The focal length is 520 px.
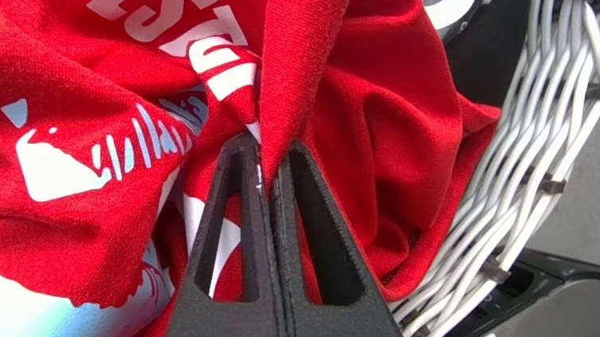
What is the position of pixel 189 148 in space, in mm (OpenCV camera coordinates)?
(-26, -5, 120)

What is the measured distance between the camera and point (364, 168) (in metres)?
0.16

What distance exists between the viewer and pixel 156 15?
11.7 cm

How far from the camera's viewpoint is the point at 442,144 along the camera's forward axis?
0.567 feet

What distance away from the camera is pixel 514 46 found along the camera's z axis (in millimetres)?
252

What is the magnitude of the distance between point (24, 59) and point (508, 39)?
0.704 feet

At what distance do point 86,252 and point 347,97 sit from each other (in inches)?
3.38

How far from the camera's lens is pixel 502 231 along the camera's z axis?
0.24 metres

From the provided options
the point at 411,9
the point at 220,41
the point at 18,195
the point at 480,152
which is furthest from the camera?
the point at 480,152

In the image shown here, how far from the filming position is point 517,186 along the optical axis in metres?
0.25

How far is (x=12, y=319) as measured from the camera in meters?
0.10

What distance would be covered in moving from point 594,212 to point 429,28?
595mm

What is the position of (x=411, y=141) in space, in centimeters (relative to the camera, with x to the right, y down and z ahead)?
(3.4, -0.8, 17.2)

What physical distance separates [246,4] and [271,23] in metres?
0.01

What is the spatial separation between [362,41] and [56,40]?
0.285 ft

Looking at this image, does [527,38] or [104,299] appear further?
[527,38]

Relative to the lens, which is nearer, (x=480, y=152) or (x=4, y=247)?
(x=4, y=247)

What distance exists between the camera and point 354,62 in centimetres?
16.0

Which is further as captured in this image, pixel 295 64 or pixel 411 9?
pixel 411 9

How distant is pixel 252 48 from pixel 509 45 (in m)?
0.16

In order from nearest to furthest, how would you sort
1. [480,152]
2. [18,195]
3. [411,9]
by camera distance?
[18,195] < [411,9] < [480,152]

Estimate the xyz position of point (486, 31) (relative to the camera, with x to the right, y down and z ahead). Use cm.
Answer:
(7.8, -5.9, 23.8)

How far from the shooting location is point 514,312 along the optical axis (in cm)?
35.4
